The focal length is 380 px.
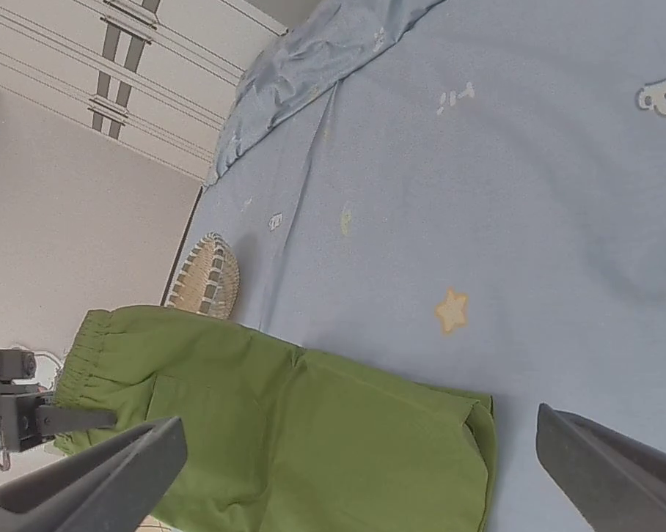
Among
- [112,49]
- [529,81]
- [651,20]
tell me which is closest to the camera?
[651,20]

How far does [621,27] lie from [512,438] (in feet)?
1.100

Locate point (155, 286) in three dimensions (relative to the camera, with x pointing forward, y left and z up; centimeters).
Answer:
(320.6, 156.6, -19.9)

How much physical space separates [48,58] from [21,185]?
175.0 cm

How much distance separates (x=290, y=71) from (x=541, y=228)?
736 millimetres

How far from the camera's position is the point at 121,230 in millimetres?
3080

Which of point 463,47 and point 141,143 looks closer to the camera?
point 463,47

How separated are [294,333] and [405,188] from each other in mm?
233

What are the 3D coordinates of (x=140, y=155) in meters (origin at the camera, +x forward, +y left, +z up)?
(2.583, 1.439, 0.798)

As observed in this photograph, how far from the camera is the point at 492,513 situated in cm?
21.4

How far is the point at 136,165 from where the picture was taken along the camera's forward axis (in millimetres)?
2694

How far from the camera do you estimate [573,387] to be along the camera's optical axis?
0.203m

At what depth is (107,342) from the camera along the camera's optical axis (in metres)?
0.338

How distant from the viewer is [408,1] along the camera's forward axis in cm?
50.5

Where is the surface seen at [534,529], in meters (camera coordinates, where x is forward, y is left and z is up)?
(0.188, -0.120, -0.163)

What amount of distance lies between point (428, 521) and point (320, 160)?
0.526 meters

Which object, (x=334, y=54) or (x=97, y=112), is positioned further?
(x=97, y=112)

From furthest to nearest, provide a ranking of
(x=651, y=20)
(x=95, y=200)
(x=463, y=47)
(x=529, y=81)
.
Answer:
1. (x=95, y=200)
2. (x=463, y=47)
3. (x=529, y=81)
4. (x=651, y=20)

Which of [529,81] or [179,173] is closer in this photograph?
[529,81]

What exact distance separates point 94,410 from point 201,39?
148.3 centimetres

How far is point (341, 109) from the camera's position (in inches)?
24.88

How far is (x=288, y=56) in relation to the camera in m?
0.832

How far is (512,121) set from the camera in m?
0.309
